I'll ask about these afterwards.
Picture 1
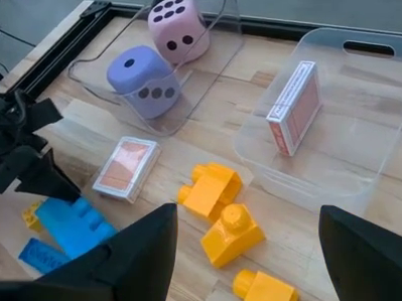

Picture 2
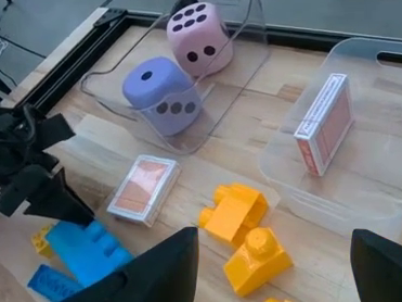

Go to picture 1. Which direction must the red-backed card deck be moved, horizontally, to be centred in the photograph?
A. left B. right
A. left

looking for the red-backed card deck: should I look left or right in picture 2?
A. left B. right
B. right

